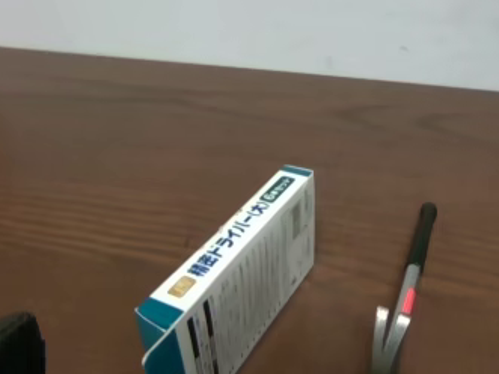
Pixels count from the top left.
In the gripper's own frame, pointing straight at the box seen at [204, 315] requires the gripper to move down.
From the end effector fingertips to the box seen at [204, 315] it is 14.2 cm.
